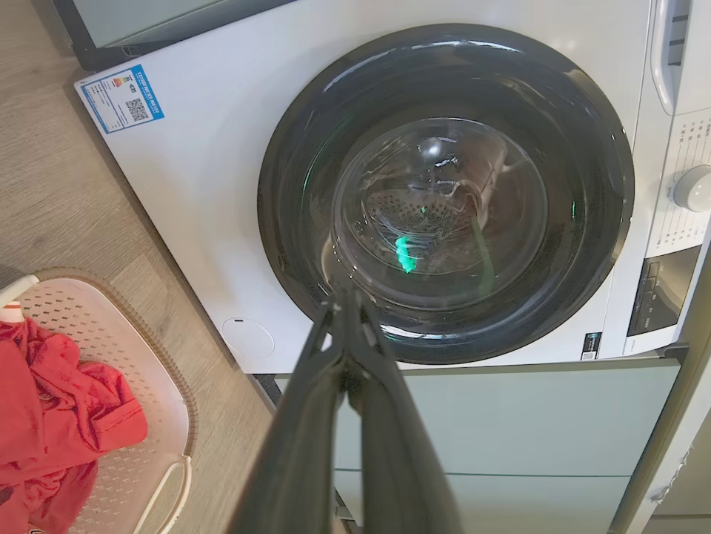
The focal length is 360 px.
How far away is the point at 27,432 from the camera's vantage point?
1.163 feet

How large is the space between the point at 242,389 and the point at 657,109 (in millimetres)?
887

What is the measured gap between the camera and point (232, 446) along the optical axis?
2.596 feet

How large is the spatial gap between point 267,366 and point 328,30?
629 mm

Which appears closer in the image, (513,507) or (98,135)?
(98,135)

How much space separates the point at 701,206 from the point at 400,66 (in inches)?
16.77

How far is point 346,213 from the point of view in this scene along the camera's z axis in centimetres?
53.3

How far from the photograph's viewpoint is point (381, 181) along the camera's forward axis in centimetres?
50.6

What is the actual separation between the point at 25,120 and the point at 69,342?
0.968 ft

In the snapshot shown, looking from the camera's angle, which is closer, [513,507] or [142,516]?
[142,516]

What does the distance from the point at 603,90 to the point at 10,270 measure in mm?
716

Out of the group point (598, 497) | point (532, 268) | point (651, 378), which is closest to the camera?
point (532, 268)

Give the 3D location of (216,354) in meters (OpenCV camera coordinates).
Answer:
(-0.292, 0.185, 0.767)

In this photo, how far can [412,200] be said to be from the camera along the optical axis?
0.516 meters

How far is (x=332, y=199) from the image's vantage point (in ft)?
1.690

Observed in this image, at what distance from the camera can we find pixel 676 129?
1.338 ft

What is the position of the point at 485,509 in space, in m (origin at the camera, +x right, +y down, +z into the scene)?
(0.382, 0.715, 1.066)

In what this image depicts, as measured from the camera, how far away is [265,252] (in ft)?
1.778

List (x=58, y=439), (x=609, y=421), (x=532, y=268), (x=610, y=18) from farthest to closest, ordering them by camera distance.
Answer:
(x=609, y=421)
(x=532, y=268)
(x=58, y=439)
(x=610, y=18)

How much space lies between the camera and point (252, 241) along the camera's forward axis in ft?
1.898

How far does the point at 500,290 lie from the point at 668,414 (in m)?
0.502

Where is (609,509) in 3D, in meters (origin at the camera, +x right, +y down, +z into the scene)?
(0.680, 0.652, 0.953)

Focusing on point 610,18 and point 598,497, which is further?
point 598,497
